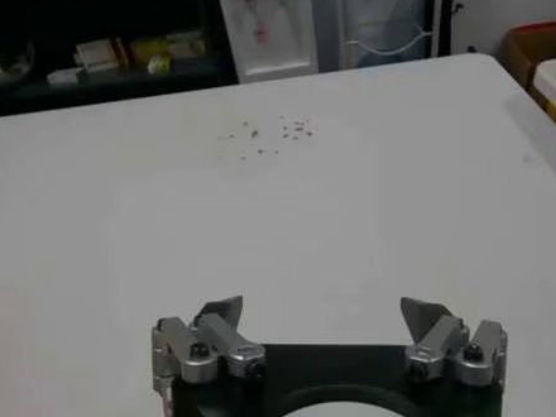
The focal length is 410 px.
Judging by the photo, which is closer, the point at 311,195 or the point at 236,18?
the point at 311,195

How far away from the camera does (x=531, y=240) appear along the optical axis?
0.32 m

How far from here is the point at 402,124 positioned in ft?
1.57

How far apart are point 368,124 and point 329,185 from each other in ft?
0.39

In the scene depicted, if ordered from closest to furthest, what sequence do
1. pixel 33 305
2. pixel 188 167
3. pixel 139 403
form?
pixel 139 403 → pixel 33 305 → pixel 188 167

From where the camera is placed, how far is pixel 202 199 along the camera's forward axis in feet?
1.43

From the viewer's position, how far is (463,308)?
28.7 cm

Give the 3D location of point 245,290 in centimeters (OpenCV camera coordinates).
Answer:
(-2.5, 6.6, 33.6)

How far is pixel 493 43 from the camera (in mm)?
1773

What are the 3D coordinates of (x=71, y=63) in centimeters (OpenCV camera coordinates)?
(-90.1, -63.3, 185.5)

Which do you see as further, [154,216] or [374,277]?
[154,216]

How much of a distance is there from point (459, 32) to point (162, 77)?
126.7 cm

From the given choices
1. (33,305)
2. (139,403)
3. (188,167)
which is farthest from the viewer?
(188,167)

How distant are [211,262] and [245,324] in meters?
0.08

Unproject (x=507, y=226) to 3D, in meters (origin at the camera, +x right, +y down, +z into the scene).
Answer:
(0.193, 0.015, 0.335)

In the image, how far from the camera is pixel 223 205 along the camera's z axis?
423mm

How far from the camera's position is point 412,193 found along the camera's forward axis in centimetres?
38.6

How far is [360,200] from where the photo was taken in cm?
39.1

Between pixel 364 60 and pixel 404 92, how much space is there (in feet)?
3.95

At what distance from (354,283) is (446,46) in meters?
1.64

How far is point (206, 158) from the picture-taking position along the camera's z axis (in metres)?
0.49

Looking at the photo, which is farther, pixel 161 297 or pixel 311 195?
pixel 311 195

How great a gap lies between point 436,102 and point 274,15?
106.5 centimetres
